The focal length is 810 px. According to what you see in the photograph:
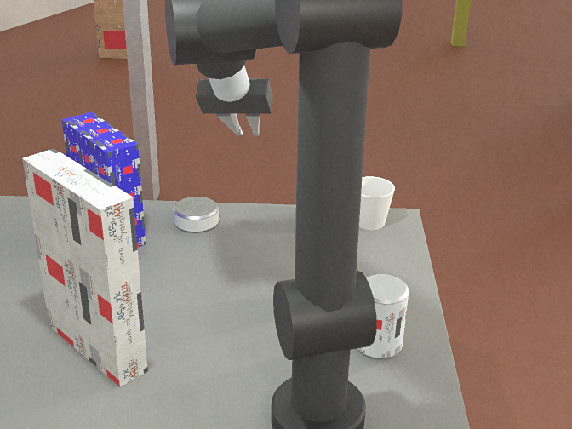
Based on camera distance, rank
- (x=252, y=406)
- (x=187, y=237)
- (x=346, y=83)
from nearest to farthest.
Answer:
(x=346, y=83) < (x=252, y=406) < (x=187, y=237)

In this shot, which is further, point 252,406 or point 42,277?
point 42,277

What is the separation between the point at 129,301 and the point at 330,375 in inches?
11.62

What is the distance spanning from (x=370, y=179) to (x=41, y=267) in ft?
2.129

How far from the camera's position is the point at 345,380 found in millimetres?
1042

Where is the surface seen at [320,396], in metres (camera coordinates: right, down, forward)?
(0.044, 0.233, 1.032)

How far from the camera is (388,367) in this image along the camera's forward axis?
3.942ft

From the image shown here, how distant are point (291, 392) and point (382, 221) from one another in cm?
54.6

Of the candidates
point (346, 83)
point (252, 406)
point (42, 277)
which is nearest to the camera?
point (346, 83)

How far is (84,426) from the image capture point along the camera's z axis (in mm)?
1090

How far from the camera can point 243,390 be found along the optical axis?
1155 millimetres

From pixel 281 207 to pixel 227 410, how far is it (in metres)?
0.572

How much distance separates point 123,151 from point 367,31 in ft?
2.203

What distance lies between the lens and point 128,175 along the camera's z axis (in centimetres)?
139.3

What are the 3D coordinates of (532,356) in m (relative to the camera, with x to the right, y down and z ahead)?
(0.706, 0.406, 2.284)

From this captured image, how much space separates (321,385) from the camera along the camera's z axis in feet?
3.356

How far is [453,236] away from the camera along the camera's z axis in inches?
111.87

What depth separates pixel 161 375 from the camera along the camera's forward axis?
1.179 m

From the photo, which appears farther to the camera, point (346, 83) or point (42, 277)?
point (42, 277)

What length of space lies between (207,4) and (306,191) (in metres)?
0.290

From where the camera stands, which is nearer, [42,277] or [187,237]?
[42,277]

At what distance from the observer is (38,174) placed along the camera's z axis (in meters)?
1.104

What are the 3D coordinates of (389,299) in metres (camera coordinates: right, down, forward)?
(0.150, 0.123, 1.164)
